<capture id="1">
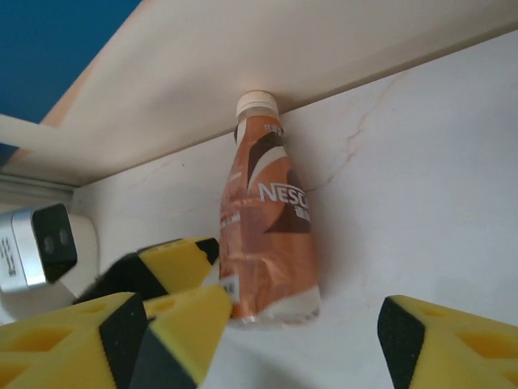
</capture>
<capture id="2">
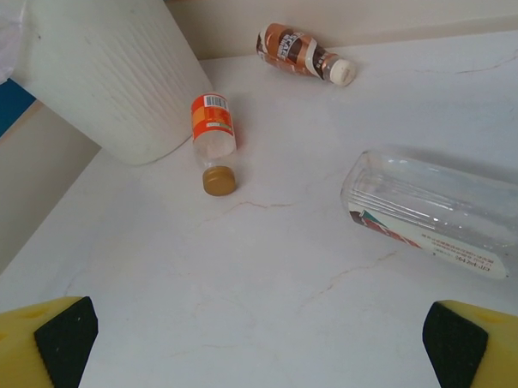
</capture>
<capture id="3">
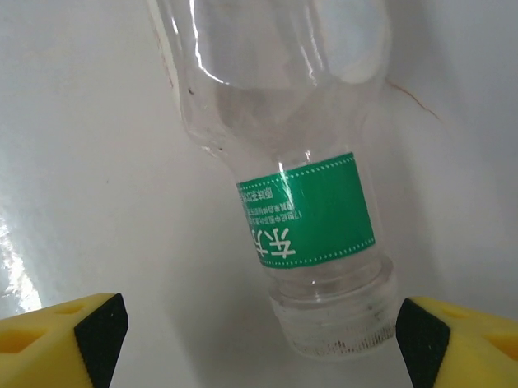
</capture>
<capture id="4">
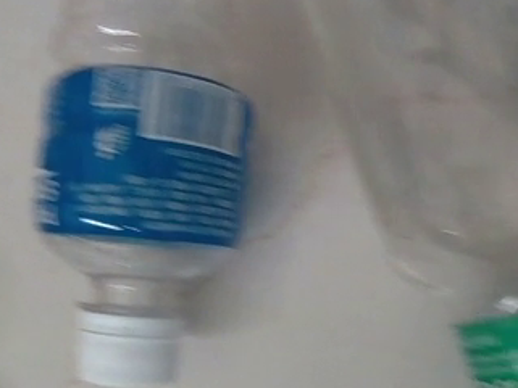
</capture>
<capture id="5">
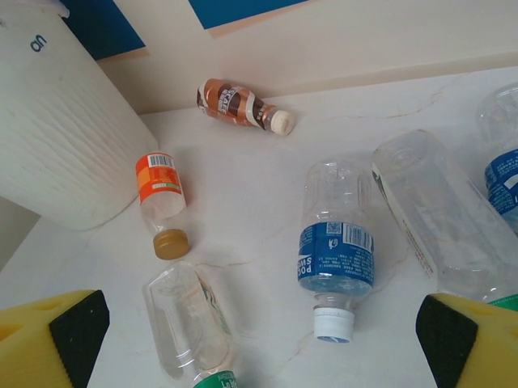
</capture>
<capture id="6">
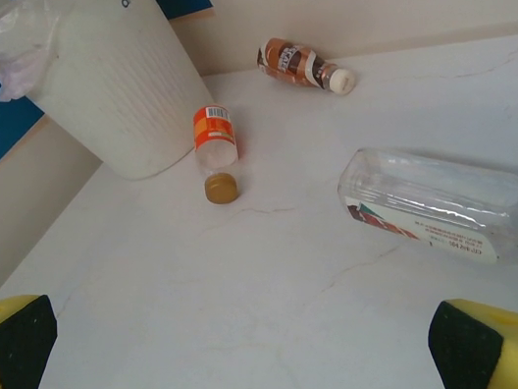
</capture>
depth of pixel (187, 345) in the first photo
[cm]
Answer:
13.5
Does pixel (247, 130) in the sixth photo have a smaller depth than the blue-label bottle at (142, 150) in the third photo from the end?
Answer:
No.
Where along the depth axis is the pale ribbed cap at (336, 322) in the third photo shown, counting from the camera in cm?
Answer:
8.9
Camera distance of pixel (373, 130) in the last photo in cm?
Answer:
46.0
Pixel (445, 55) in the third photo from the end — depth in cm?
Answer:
19.5
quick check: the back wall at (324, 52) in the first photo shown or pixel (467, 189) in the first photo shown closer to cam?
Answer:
pixel (467, 189) in the first photo shown
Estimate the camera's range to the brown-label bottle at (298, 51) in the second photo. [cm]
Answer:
46.9
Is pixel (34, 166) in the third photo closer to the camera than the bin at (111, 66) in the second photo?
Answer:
Yes.
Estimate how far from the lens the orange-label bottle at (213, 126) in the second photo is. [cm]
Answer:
44.2
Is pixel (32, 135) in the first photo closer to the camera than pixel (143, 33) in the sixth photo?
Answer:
Yes.
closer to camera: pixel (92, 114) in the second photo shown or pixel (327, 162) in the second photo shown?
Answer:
pixel (327, 162) in the second photo shown
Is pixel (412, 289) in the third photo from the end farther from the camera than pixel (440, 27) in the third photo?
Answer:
Yes.
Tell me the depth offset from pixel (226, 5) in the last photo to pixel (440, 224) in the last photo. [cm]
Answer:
-32.5
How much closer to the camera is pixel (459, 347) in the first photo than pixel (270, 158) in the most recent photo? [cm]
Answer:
45.3
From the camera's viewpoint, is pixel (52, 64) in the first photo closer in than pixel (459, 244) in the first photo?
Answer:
No.
